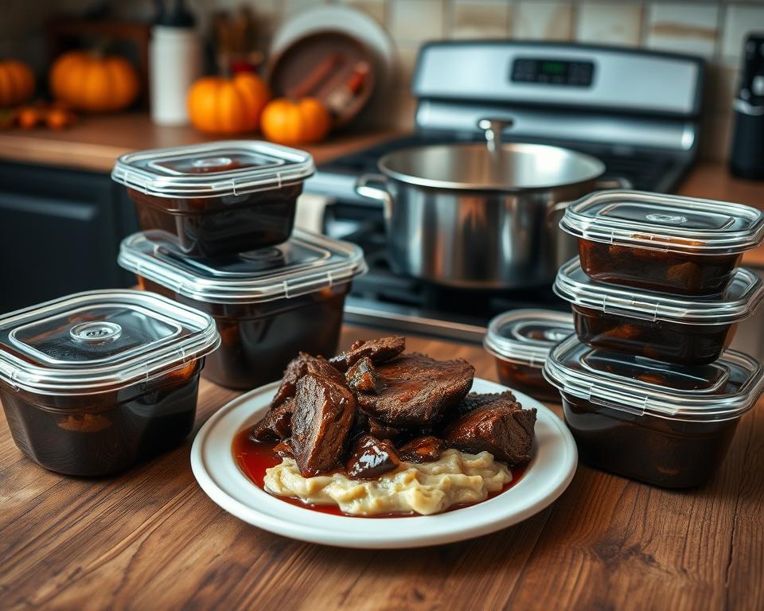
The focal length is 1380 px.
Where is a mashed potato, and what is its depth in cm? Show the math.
Pixel: (396, 485)
Edge pixels: (267, 490), (511, 478)
Size in pixels = sqrt((511 - 267)^2 + (490 - 478)^2) = 244 px
Actual size: about 16.4 cm
Distance = focal length * actual size / size in pixels = 1380 * 16.4 / 244 = 92.8 cm
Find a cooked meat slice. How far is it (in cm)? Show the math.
Pixel: (417, 390)
Edge pixels: (360, 406), (474, 373)
Size in pixels = sqrt((474 - 360)^2 + (406 - 373)^2) = 119 px
Actual size: about 8.4 cm
Distance = focal length * actual size / size in pixels = 1380 * 8.4 / 119 = 97.4 cm
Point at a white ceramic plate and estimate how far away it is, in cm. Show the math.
Pixel: (376, 531)
Edge pixels: (197, 480), (563, 489)
Size in pixels = sqrt((563 - 197)^2 + (489 - 480)^2) = 366 px
Actual size: about 24.6 cm
Distance = focal length * actual size / size in pixels = 1380 * 24.6 / 366 = 92.8 cm
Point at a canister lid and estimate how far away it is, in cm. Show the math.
Pixel: (243, 267)
Edge pixels: (119, 262), (365, 267)
Size in pixels = sqrt((365 - 119)^2 + (267 - 262)^2) = 246 px
Actual size: about 20.3 cm
Distance = focal length * actual size / size in pixels = 1380 * 20.3 / 246 = 113.9 cm
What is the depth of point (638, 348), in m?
0.985
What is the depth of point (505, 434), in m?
0.964
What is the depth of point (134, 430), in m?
0.987
